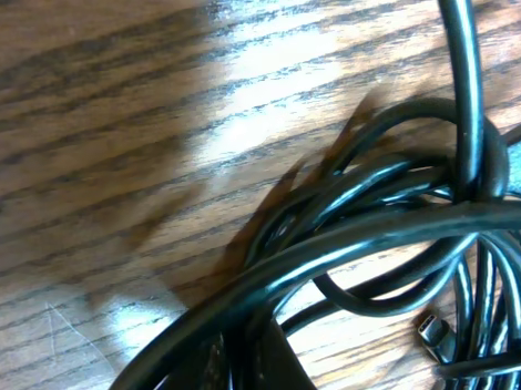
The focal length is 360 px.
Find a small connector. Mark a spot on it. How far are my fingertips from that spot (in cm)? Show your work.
Where the fingertips would meet: at (241, 327), depth ≈ 9.5 cm
Small connector: at (437, 334), depth ≈ 12.7 cm
Forward = object depth − fingertip depth = 12.7 − 9.5 = 3.2 cm
Right of the fingertips ≈ 7.0 cm
Down from the fingertips ≈ 1.4 cm
Straight-line distance = √(forward² + right² + down²) = √(3.2² + 7.0² + 1.4²) = 7.8 cm
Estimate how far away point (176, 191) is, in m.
0.079
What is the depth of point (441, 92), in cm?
8.7
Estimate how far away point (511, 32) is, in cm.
8.6
